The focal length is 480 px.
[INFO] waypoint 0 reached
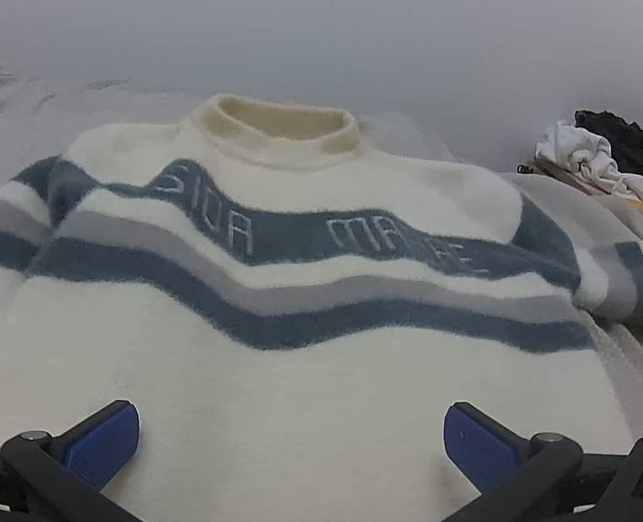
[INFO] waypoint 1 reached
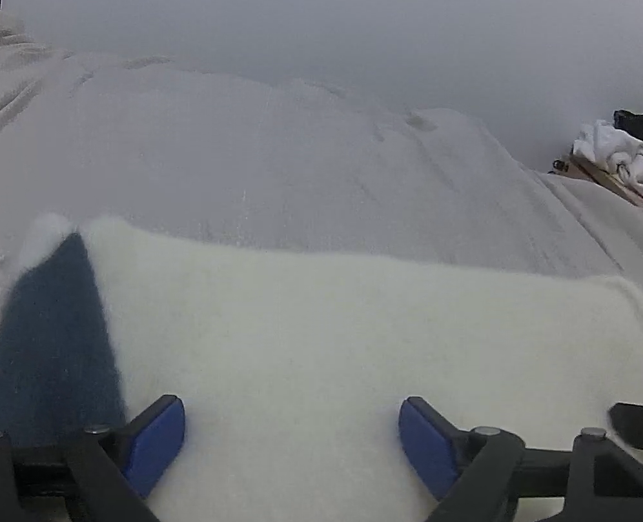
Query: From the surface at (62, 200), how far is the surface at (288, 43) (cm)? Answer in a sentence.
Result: It's about 90.3 centimetres.
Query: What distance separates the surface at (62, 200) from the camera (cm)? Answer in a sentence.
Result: Its depth is about 34.2 centimetres.
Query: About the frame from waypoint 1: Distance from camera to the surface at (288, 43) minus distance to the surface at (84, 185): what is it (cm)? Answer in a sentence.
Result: It's 72.4 centimetres farther away.
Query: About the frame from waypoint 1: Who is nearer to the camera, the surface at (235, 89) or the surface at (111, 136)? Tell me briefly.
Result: Going with the surface at (111, 136).
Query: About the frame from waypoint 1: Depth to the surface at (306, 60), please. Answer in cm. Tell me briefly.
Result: About 110.9 centimetres from the camera.
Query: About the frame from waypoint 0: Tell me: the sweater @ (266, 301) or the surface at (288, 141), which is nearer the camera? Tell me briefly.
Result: Should be the sweater @ (266, 301).
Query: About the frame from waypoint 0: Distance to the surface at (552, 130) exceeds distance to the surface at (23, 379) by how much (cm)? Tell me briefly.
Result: by 85.1 centimetres
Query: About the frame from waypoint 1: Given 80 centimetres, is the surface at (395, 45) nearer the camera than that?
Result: no
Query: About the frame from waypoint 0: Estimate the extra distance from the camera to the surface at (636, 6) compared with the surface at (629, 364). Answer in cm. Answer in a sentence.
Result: The gap is 55.4 centimetres.
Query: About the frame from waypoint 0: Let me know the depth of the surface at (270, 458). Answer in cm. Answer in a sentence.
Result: I'd estimate 16.4 centimetres.
